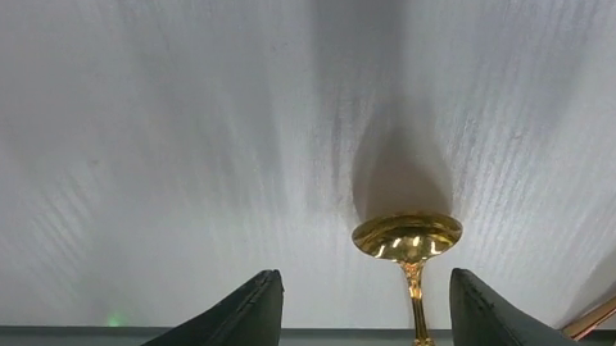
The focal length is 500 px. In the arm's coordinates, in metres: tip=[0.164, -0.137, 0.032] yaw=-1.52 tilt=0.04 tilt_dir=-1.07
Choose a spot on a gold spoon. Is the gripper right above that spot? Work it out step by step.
Gold spoon: pixel (410, 238)
Where the gripper would land: (362, 229)
Error right in the picture ≈ 0.015 m
Error up in the picture ≈ -0.001 m
Picture right, in the arm's axes = (cos(yaw), sin(yaw)) = (cos(-1.52), sin(-1.52)) = (0.051, -0.999)
Picture up, in the arm's axes = (-sin(yaw), cos(yaw)) = (0.999, 0.051)
Move = error right × picture right + error up × picture up = 0.015 × (0.051, -0.999) + (-0.001) × (0.999, 0.051) = (0.000, -0.015) m
Goal = tip + move = (0.164, -0.137) + (0.000, -0.015) = (0.164, -0.152) m
Length of the move = √(0.000² + (-0.015)²) = 0.015 m
Lined up (within 0.02 m)? 0.015 < 0.02, so yes
